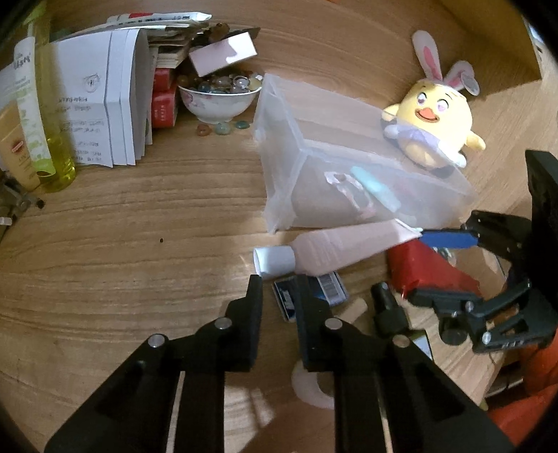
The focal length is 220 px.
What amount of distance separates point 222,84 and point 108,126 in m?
0.128

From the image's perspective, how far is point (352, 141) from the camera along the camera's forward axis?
0.968 feet

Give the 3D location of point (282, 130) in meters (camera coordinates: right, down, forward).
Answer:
(0.002, -0.068, 0.145)

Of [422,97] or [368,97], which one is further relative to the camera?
[368,97]

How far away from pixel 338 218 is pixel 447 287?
0.380 ft

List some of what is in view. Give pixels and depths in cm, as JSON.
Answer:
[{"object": "cluttered wooden counter", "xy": [118, 244], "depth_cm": 12.8}, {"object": "pink tube", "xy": [337, 244], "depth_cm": 15.3}]

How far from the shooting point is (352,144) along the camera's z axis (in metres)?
0.300

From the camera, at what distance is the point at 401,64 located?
29.1 centimetres

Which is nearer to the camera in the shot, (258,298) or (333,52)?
(258,298)

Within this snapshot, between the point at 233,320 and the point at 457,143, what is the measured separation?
428 millimetres

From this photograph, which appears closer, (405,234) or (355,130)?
(405,234)

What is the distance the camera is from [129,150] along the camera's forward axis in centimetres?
16.0

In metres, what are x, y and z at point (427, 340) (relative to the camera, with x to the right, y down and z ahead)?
(0.087, 0.067, 0.095)

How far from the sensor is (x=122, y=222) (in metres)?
0.140

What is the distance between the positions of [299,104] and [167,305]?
0.812 feet

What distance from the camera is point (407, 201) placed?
0.565 ft

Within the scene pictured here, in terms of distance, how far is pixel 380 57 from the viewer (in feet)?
0.914

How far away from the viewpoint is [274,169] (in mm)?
162
